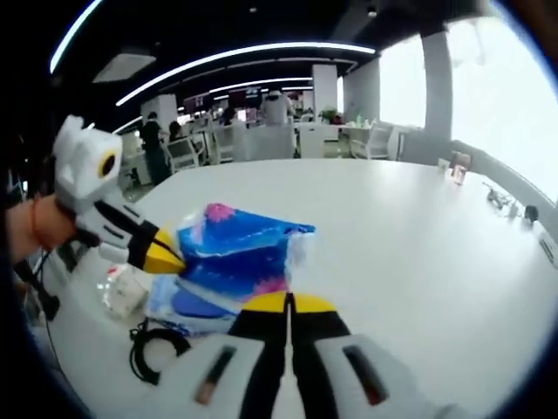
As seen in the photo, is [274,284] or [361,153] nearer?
[274,284]

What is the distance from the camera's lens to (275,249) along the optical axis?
0.155 meters

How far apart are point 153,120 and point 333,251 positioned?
373.0 cm

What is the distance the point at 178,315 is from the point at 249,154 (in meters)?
1.192

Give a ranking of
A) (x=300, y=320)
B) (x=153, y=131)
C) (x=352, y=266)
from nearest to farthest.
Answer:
(x=300, y=320)
(x=352, y=266)
(x=153, y=131)

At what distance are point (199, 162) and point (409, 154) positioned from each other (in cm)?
332.4

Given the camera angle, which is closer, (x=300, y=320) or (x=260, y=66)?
(x=300, y=320)

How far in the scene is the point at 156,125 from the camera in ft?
8.076

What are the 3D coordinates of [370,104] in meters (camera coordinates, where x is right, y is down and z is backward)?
(2.134, -2.754, -3.742)

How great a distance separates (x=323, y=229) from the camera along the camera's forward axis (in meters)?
0.418

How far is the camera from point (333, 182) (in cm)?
65.2

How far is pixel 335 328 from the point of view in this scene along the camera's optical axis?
0.211 feet

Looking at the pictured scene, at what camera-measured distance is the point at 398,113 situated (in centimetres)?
268.0

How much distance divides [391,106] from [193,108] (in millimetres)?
3982

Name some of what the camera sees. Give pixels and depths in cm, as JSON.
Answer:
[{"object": "white table", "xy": [418, 253], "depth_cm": 31.4}, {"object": "blue plastic tissue pack", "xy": [235, 253], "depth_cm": 15.8}]

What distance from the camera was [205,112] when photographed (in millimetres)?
2916

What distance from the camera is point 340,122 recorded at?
2897mm

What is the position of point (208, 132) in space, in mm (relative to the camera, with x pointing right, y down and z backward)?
(-1534, -1566, -3123)
